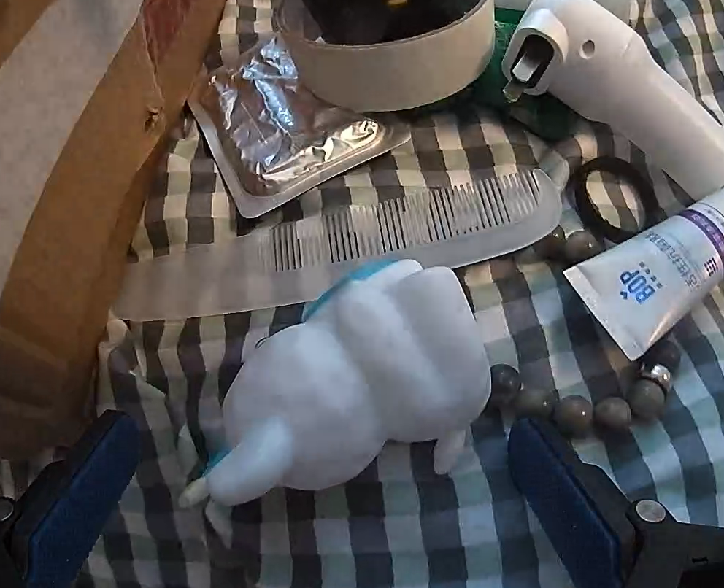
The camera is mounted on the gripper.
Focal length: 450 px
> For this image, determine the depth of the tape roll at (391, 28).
Around 0.132 m.
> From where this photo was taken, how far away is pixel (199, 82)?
Maybe 0.181 m.
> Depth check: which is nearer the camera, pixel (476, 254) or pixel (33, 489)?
Pixel (33, 489) is closer to the camera.
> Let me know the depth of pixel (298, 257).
That's 0.142 m.
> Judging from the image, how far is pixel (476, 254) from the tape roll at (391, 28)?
I get 0.081 m.
